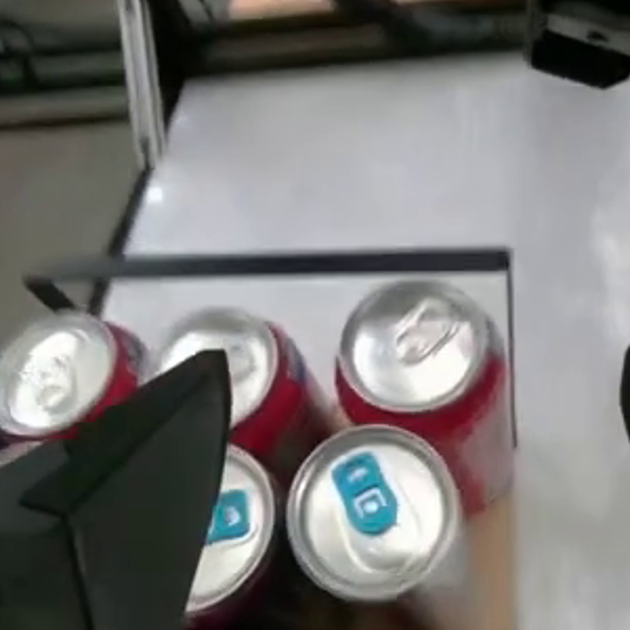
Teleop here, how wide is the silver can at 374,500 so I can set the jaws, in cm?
5.6

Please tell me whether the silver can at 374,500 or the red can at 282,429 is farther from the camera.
red can

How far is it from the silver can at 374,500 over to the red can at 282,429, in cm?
5.8

